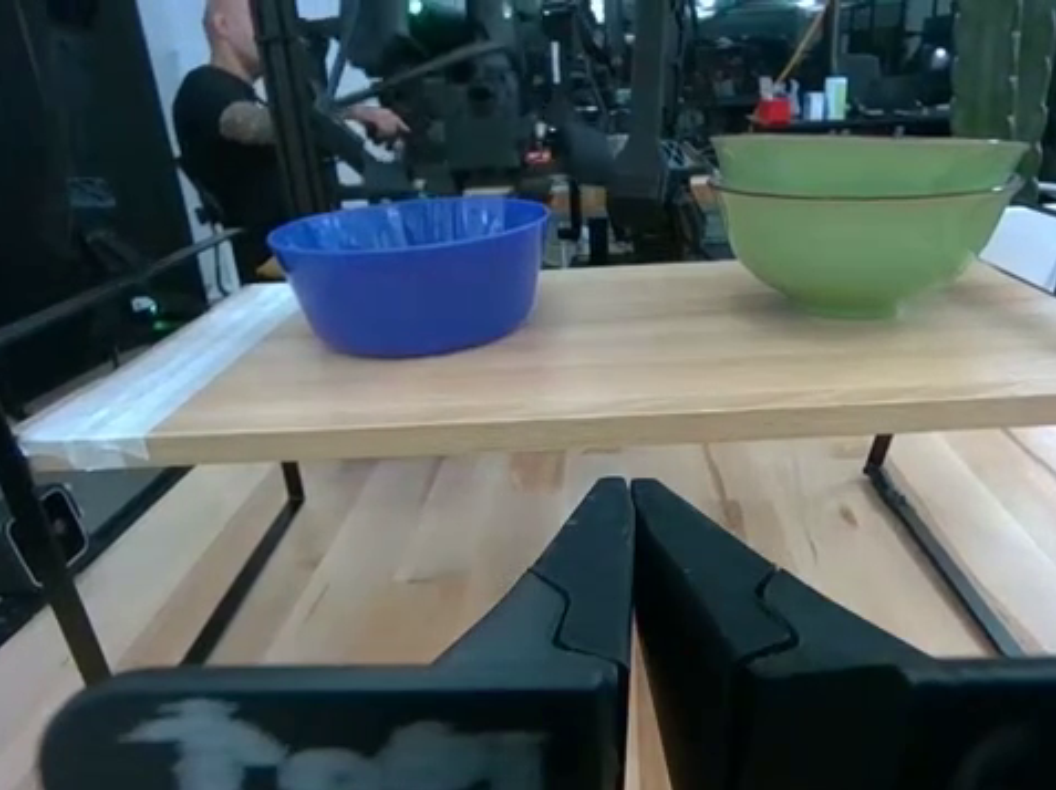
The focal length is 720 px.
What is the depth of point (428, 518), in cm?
43.5
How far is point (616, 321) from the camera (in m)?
0.308
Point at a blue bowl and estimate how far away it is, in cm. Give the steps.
Position in the image: (412, 273)
Endpoints: (297, 296), (540, 259)
Size in the image = sqrt((540 - 297)**2 + (296 - 259)**2) = 246 px
Physical size ~ 9.7 cm
Depth = focal length * physical size / size in the image = 720 * 9.7 / 246 = 28.4 cm
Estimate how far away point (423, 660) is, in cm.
33.6
